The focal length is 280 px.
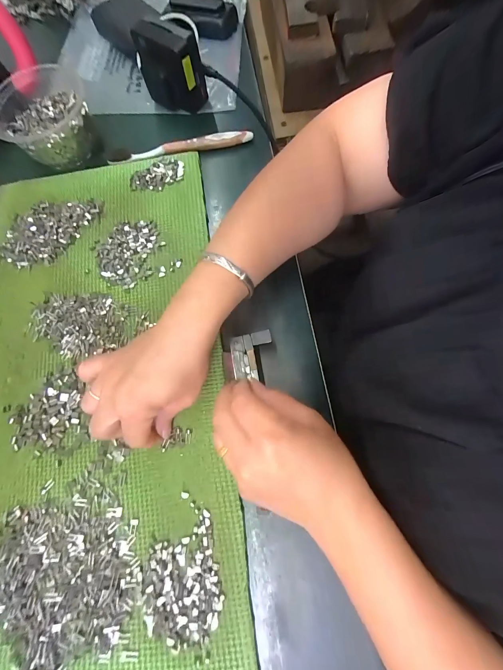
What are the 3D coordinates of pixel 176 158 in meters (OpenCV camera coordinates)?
(-0.093, -0.218, 0.346)

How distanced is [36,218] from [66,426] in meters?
0.249

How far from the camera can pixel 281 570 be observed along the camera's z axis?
23.3 cm

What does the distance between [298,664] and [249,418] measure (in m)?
0.207

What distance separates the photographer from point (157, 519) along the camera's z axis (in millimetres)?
241

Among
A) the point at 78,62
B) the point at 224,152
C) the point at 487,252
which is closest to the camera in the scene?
the point at 487,252

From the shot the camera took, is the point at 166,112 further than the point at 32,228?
Yes

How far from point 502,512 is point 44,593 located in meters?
0.331

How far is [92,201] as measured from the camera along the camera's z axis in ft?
1.107

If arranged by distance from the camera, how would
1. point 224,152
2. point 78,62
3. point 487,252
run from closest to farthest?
1. point 487,252
2. point 224,152
3. point 78,62

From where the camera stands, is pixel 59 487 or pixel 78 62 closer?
pixel 59 487

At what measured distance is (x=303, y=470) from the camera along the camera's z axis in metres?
0.169

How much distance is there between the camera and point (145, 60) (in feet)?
1.111

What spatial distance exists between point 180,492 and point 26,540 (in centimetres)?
13.8

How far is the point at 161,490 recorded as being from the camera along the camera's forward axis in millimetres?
248

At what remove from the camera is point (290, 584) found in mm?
229

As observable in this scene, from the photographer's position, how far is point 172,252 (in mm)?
310

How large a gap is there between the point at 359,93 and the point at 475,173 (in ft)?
0.403

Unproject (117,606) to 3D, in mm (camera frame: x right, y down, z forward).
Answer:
(-106, 216, 222)

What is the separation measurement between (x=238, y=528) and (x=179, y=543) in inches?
1.99

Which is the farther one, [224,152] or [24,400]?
[224,152]

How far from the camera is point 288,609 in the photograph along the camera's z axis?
0.739 feet

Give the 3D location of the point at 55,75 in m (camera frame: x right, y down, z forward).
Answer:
(-0.244, -0.323, 0.349)
